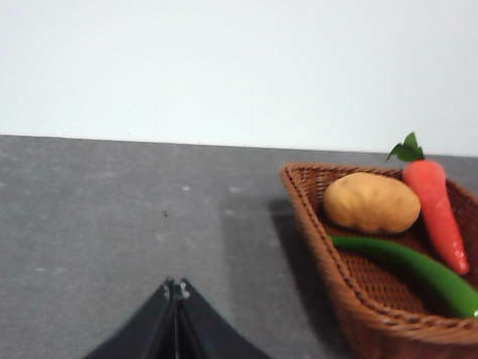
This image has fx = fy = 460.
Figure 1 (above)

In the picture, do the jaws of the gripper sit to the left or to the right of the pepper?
Left
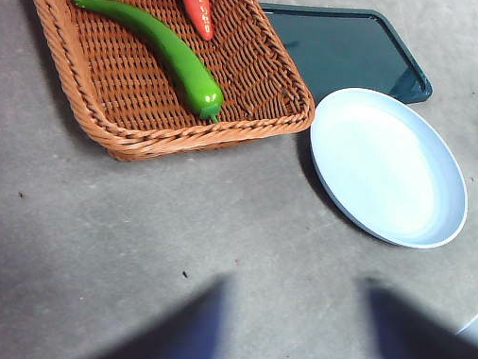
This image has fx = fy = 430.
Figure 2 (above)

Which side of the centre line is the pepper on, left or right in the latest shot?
Left
